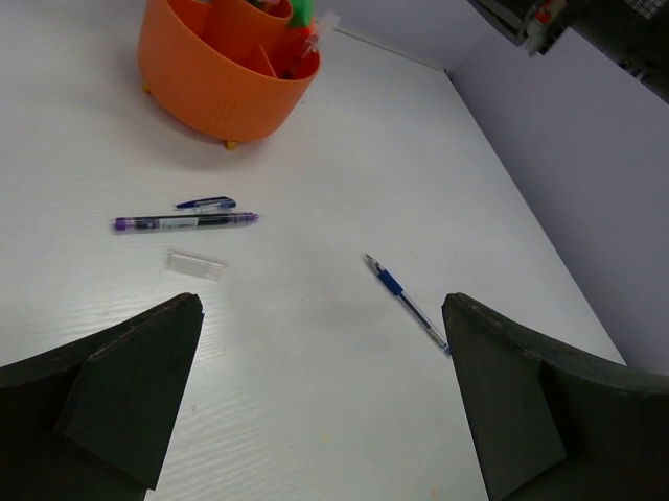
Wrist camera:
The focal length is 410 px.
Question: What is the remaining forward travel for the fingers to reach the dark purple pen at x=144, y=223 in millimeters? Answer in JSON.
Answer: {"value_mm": 124}

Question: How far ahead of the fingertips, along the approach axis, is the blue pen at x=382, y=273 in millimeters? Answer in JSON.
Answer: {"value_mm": 166}

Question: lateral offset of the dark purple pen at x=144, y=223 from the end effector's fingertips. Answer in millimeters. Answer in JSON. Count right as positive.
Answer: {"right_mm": -134}

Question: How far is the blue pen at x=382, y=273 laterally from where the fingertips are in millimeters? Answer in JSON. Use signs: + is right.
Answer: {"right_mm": 52}

